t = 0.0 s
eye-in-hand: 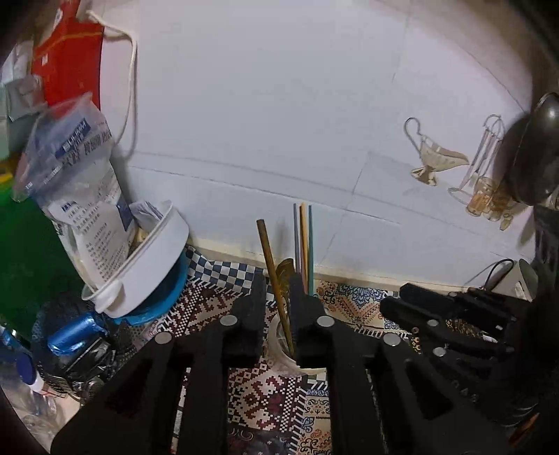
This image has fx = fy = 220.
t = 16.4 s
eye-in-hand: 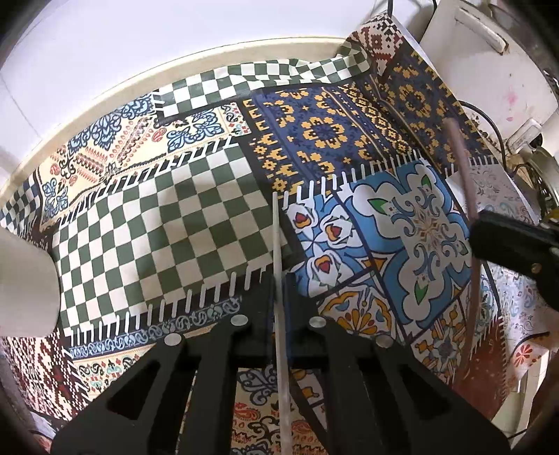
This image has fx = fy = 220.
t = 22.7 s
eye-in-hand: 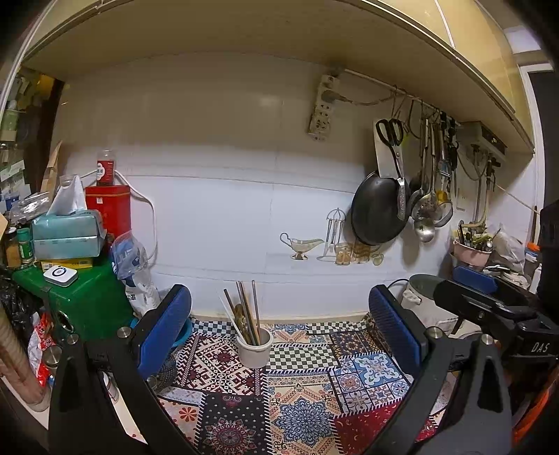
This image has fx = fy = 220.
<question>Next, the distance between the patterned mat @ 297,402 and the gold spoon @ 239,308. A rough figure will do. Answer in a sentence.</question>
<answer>The patterned mat @ 297,402 and the gold spoon @ 239,308 are 29 centimeters apart.</answer>
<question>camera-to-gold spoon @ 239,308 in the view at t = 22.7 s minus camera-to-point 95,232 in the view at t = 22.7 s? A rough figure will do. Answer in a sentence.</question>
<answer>The camera's distance to the gold spoon @ 239,308 in the view at t = 22.7 s is greater than its distance to point 95,232 in the view at t = 22.7 s by 17 centimeters.</answer>
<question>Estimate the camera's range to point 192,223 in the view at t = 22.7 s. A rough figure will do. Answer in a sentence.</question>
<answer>Seen from the camera, point 192,223 in the view at t = 22.7 s lies at a depth of 57 centimeters.</answer>
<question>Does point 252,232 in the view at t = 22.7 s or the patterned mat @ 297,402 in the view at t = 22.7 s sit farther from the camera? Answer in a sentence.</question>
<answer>Seen from the camera, of point 252,232 in the view at t = 22.7 s and the patterned mat @ 297,402 in the view at t = 22.7 s the further one is point 252,232 in the view at t = 22.7 s.</answer>
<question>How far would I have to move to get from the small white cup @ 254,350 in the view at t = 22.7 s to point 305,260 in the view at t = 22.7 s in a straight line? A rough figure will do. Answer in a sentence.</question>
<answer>Point 305,260 in the view at t = 22.7 s lies at a distance from the small white cup @ 254,350 in the view at t = 22.7 s of about 30 centimeters.</answer>
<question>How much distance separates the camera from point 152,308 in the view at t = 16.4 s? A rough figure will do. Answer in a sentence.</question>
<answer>Point 152,308 in the view at t = 16.4 s is at a depth of 11 centimeters.</answer>
